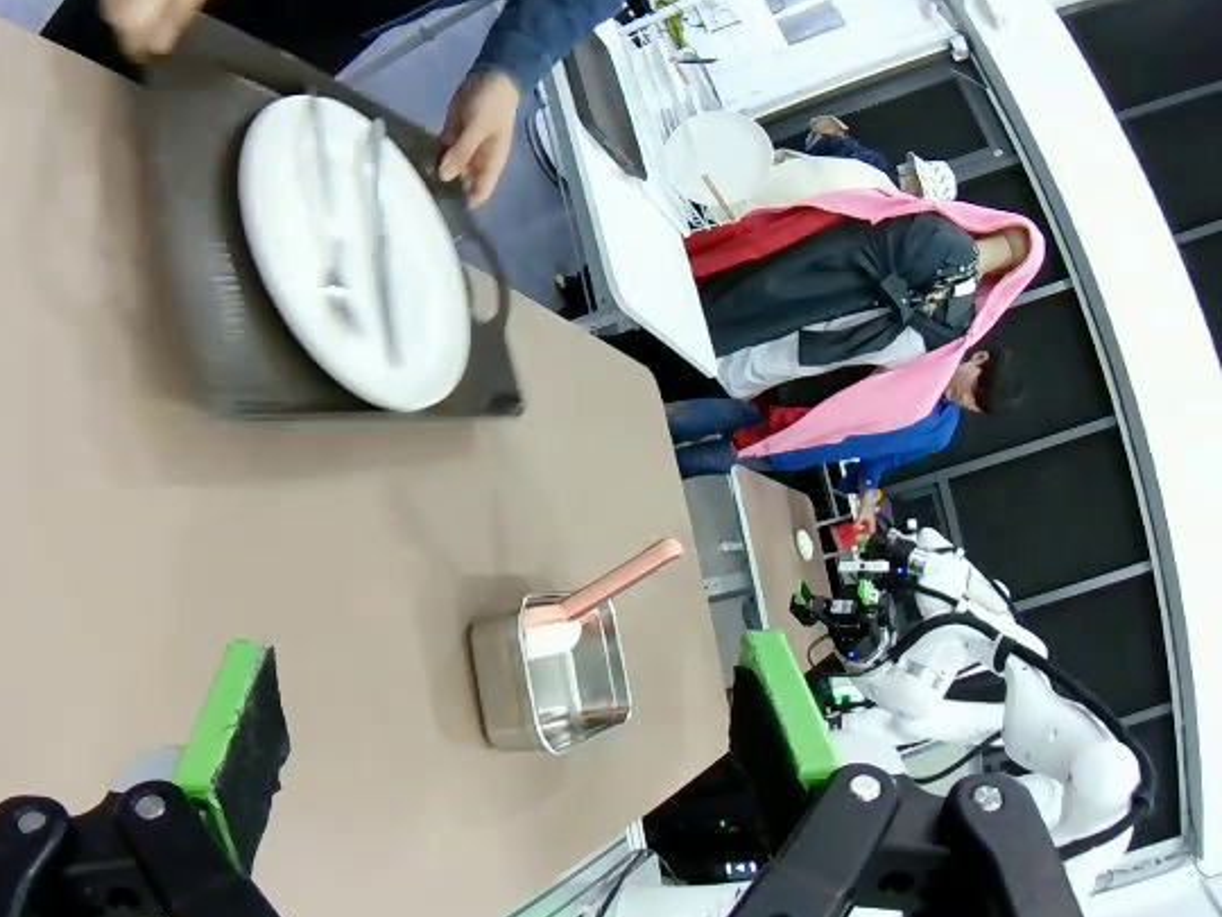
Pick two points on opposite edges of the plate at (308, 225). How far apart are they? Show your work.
Physical size ≈ 25.5 cm
Edges: (279, 100), (430, 404)
Size in pixels = √((430 - 279)² + (404 - 100)²) = 339 px
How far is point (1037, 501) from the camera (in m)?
3.881
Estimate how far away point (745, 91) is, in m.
4.024
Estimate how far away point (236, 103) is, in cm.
54.7
